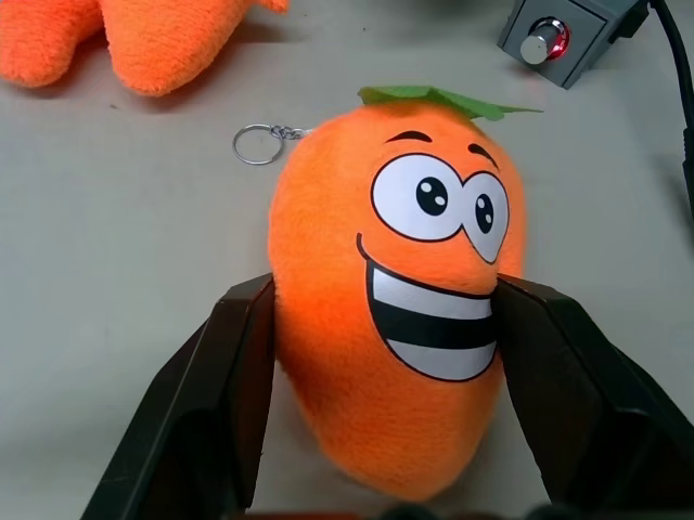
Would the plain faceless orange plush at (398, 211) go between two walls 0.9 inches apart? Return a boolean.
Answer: False
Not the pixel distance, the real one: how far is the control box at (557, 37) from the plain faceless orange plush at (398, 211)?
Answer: ~5.4 inches
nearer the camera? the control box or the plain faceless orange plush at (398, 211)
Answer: The plain faceless orange plush
